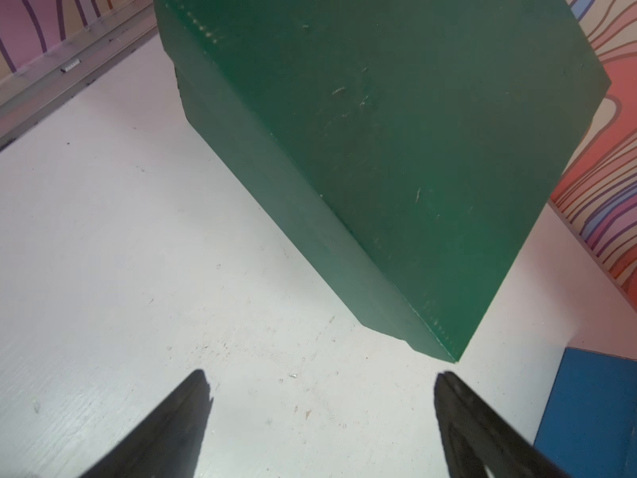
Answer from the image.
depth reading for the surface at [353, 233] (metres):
0.15
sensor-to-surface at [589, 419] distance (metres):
0.32
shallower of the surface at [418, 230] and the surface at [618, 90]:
surface at [418, 230]
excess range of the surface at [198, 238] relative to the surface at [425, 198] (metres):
0.06
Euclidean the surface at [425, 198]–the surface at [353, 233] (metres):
0.06
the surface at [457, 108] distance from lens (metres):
0.19
